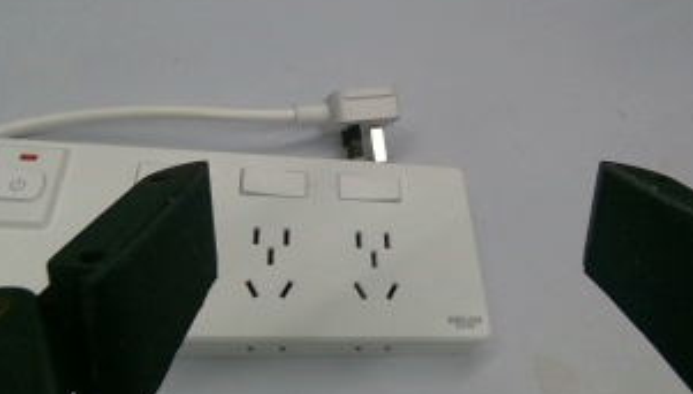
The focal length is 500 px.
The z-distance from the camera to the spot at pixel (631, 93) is 33 centimetres.
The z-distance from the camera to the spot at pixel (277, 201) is 22 centimetres.
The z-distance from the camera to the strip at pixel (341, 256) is 21 centimetres.
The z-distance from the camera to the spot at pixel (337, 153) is 27 centimetres.
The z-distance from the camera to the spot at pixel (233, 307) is 20 centimetres.
